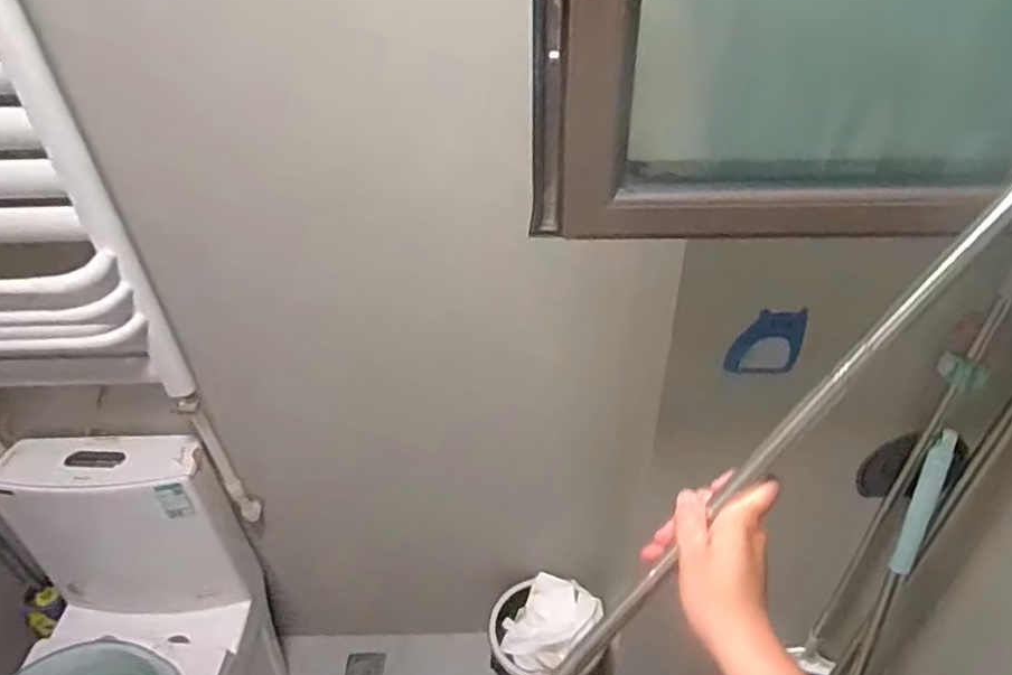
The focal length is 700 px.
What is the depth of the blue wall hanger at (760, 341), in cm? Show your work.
Edges: (727, 348), (802, 348)
Physical span: about 8.9 cm
Apparent span = 802 - 727 = 75 px
Depth = focal length * physical span / apparent span = 700 * 8.9 / 75 = 83.1 cm
